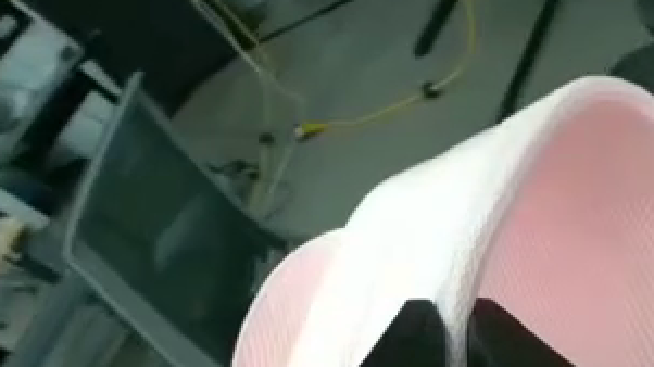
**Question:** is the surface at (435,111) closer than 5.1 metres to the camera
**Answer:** Yep

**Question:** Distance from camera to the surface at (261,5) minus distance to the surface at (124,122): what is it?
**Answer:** 3.77 metres

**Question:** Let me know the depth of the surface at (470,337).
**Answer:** 0.09 metres

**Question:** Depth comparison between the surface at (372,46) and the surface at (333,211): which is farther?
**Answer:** The surface at (372,46)

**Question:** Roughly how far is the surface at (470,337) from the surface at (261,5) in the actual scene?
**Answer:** 5.03 metres

